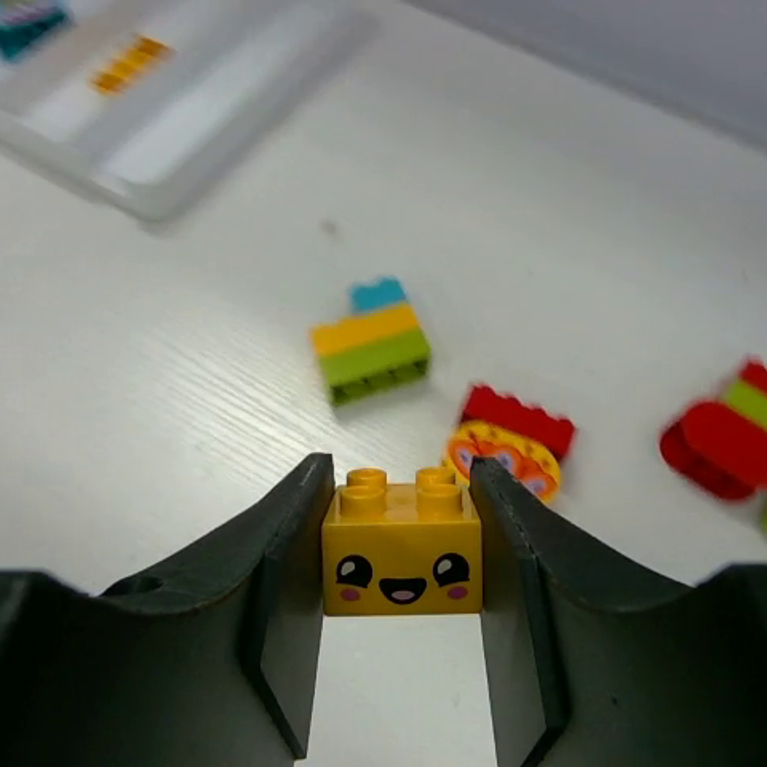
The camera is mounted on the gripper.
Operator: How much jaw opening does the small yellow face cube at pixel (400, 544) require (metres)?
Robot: 0.030 m
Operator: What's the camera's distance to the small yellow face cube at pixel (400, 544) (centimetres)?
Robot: 12.0 cm
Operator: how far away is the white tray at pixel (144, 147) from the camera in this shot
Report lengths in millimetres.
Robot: 458 mm
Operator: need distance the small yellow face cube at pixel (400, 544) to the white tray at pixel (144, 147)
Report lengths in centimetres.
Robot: 43.6 cm
